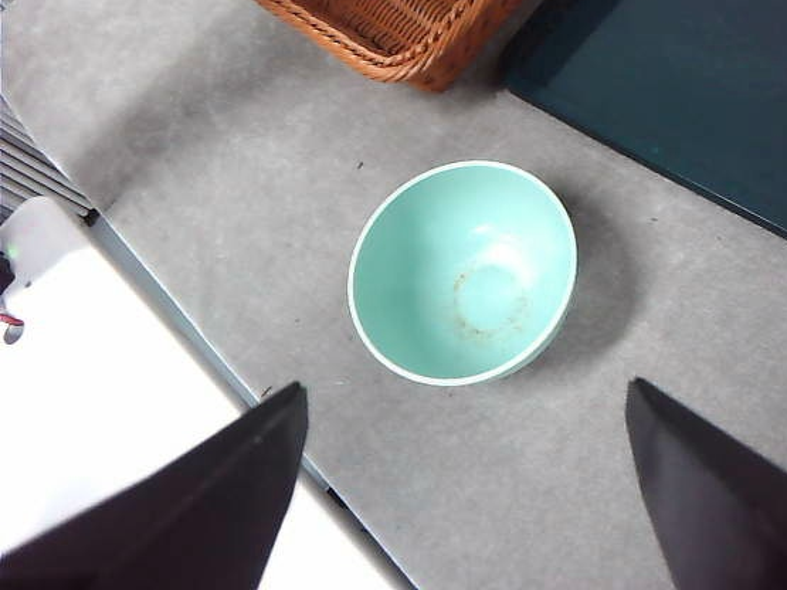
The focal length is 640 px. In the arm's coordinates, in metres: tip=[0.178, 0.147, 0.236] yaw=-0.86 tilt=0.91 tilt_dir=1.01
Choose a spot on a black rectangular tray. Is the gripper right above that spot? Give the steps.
Black rectangular tray: pixel (738, 95)
Where the gripper would land: (620, 512)
Error right in the picture ~ 0.089 m
Error up in the picture ~ 0.215 m
Picture right, in the arm's axes = (cos(yaw), sin(yaw)) = (cos(-0.86), sin(-0.86)) = (0.652, -0.758)
Picture up, in the arm's axes = (-sin(yaw), cos(yaw)) = (0.758, 0.652)
Move = error right * picture right + error up * picture up = 0.089 * (0.652, -0.758) + 0.215 * (0.758, 0.652) = (0.221, 0.073) m
Target = tip + move = (0.178, 0.147) + (0.221, 0.073) = (0.399, 0.220) m
Length of the move = sqrt(0.221**2 + 0.073**2) = 0.233 m
Lined up (within 0.02 m)? 0.233 >= 0.02, so no
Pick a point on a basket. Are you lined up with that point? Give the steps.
Basket: pixel (413, 9)
Where the gripper would land: (620, 512)
Error right in the picture ~ -0.108 m
Error up in the picture ~ 0.332 m
Picture right, in the arm's axes = (cos(yaw), sin(yaw)) = (cos(-0.86), sin(-0.86)) = (0.652, -0.758)
Picture up, in the arm's axes = (-sin(yaw), cos(yaw)) = (0.758, 0.652)
Move = error right * picture right + error up * picture up = -0.108 * (0.652, -0.758) + 0.332 * (0.758, 0.652) = (0.181, 0.298) m
Target = tip + move = (0.178, 0.147) + (0.181, 0.298) = (0.359, 0.445) m
Length of the move = sqrt(0.181**2 + 0.298**2) = 0.349 m
Lined up (within 0.02 m)? 0.349 >= 0.02, so no
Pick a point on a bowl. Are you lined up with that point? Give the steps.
Bowl: pixel (461, 271)
Where the gripper would land: (620, 512)
Error right in the picture ~ -0.077 m
Error up in the picture ~ 0.131 m
Picture right, in the arm's axes = (cos(yaw), sin(yaw)) = (cos(-0.86), sin(-0.86)) = (0.652, -0.758)
Picture up, in the arm's axes = (-sin(yaw), cos(yaw)) = (0.758, 0.652)
Move = error right * picture right + error up * picture up = -0.077 * (0.652, -0.758) + 0.131 * (0.758, 0.652) = (0.049, 0.144) m
Target = tip + move = (0.178, 0.147) + (0.049, 0.144) = (0.227, 0.291) m
Length of the move = sqrt(0.049**2 + 0.144**2) = 0.152 m
Lined up (within 0.02 m)? 0.152 >= 0.02, so no
